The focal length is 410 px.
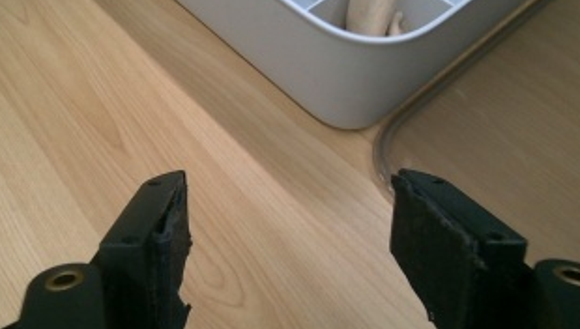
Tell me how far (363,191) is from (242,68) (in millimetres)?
115

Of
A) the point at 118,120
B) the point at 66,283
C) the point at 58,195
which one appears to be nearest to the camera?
the point at 66,283

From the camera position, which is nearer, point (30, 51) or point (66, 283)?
point (66, 283)

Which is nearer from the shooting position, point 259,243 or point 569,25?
point 259,243

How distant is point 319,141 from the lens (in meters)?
0.245

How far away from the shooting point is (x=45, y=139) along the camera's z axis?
24.1cm

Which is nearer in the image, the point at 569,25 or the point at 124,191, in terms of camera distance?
the point at 124,191

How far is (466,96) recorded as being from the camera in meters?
0.260

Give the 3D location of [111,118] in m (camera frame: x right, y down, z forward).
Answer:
(-0.113, -0.029, 0.249)

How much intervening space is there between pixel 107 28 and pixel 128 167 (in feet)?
0.390

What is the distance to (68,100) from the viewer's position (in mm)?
256

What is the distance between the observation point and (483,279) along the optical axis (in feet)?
0.225

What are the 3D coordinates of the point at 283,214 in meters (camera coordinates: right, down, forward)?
(-0.004, 0.027, 0.222)

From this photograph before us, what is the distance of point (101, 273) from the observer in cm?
6.4

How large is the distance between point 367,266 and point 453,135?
0.315 feet

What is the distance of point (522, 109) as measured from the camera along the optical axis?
0.257 metres

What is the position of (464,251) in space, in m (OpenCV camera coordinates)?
(0.029, 0.015, 0.070)

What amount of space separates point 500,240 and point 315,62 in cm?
15.0

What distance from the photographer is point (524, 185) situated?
232 millimetres

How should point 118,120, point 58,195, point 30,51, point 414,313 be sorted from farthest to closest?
point 30,51 > point 118,120 > point 58,195 > point 414,313

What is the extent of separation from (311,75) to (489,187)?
115 mm

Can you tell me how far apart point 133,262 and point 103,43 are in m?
0.260

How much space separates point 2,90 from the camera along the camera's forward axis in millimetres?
259
